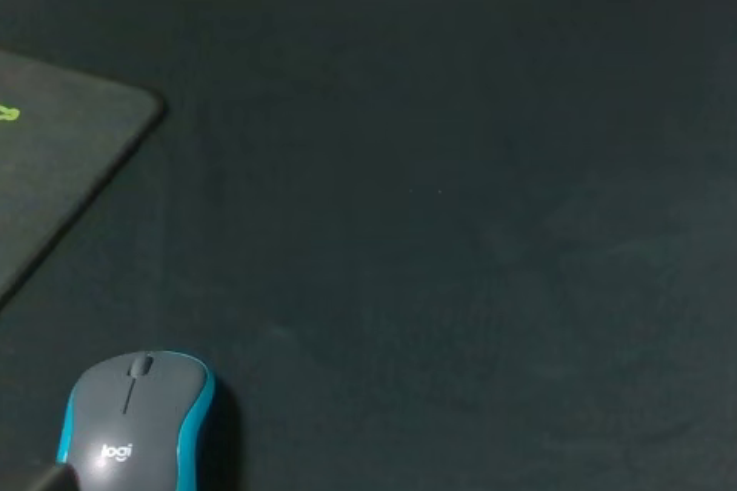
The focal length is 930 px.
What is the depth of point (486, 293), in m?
0.46
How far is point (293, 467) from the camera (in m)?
0.40
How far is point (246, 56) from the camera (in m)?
0.58
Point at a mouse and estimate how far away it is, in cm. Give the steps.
Position in the image: (137, 405)
Endpoints: (58, 444), (195, 467)
Size in the image = √((195 - 58)² + (467 - 444)²) = 139 px
True size ≈ 5.3 cm
Distance = focal length · true size / size in the image = 930 · 5.3 / 139 = 35.5 cm
